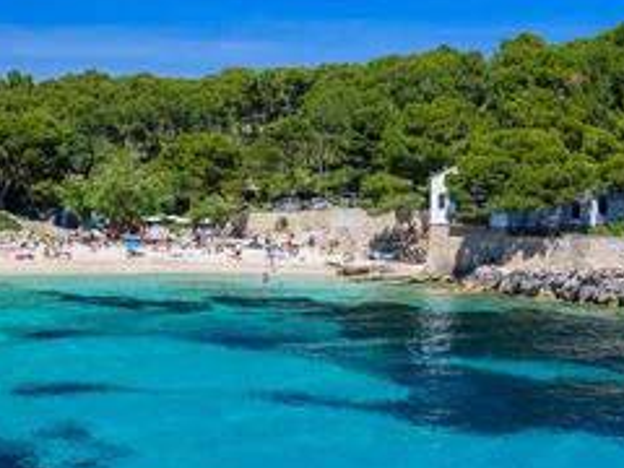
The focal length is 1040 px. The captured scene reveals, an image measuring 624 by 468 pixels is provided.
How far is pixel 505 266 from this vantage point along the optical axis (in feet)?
174

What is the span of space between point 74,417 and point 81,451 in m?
3.01

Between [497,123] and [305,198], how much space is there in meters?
16.7

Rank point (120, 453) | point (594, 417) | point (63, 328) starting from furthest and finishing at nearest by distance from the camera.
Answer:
point (63, 328), point (594, 417), point (120, 453)

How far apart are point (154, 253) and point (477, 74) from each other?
3076 centimetres

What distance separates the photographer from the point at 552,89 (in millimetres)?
67689

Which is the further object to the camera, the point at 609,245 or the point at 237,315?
the point at 609,245

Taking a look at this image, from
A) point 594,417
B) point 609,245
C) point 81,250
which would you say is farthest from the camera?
point 81,250

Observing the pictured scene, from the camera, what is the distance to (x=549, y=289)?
4862 centimetres

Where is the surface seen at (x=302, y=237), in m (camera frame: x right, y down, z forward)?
(-0.64, 0.28, 67.75)

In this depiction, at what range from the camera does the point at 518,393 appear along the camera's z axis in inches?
1089

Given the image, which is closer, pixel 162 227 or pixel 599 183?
pixel 599 183

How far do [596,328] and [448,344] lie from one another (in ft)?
23.2

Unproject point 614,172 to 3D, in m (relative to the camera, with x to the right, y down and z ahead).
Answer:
(14.27, -2.86, 50.68)

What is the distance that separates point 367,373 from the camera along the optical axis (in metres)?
30.1

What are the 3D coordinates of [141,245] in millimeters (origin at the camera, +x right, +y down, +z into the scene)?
(-10892, 755, 65740)

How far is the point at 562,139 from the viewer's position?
184 feet

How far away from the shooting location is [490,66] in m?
80.5

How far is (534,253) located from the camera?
2057 inches

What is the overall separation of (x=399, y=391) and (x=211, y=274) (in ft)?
98.2

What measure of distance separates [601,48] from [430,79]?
55.0 ft

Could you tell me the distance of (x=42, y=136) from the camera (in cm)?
6864

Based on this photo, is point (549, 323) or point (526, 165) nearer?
point (549, 323)
